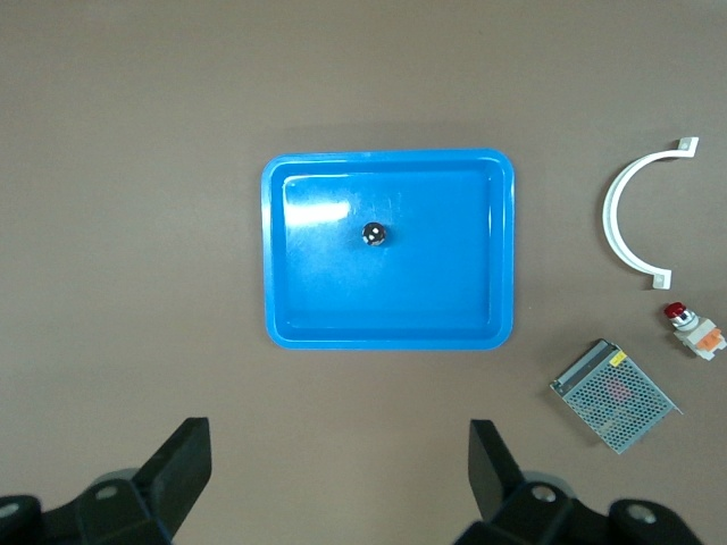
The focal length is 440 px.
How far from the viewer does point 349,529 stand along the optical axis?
2.135 ft

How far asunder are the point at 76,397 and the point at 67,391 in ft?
0.056

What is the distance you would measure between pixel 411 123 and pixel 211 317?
1.288ft

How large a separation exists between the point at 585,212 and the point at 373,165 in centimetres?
29.4

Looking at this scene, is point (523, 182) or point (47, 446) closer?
point (523, 182)

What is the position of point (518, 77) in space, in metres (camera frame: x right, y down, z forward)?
(0.202, -0.266, 0.582)

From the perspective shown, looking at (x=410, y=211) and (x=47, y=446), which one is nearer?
(x=410, y=211)

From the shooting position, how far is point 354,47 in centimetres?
59.2

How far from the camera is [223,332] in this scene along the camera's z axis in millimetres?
637

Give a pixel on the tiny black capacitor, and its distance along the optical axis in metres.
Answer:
(373, 234), 0.564 metres

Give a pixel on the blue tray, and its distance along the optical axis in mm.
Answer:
[386, 158], 575 mm

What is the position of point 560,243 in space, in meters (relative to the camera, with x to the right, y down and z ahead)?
(0.263, -0.046, 0.597)

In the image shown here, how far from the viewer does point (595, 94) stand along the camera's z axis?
0.578 m

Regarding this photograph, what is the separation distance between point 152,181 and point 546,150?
0.549 metres

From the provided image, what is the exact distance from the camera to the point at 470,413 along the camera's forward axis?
62.5cm

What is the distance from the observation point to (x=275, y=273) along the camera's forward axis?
0.603m

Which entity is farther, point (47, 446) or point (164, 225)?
point (47, 446)

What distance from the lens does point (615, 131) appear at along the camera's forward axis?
58.0 cm

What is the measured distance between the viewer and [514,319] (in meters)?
0.610
